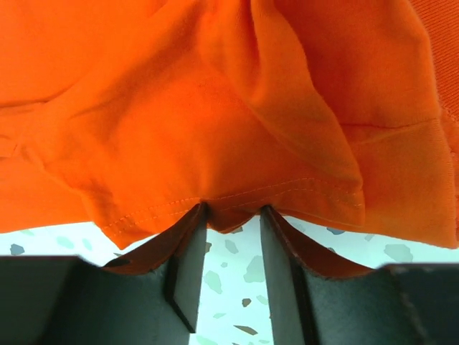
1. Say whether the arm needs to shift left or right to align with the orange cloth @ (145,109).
left
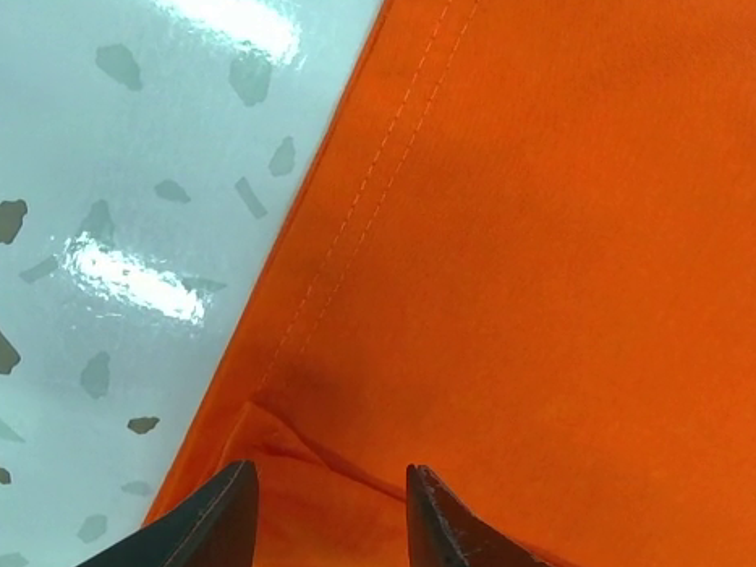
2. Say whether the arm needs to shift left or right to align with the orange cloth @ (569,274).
right
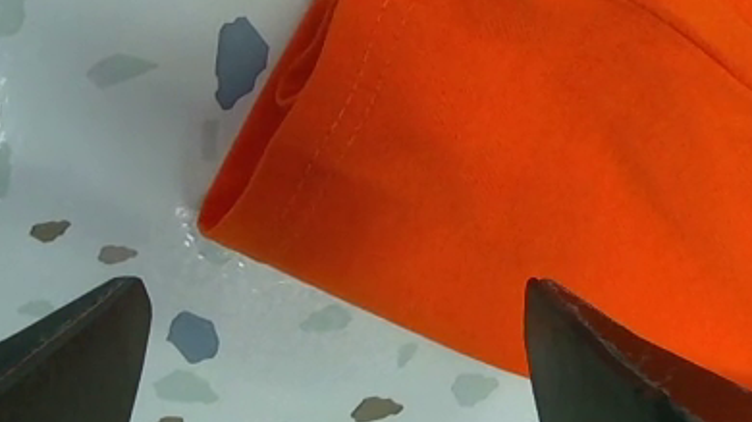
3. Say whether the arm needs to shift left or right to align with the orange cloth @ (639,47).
right
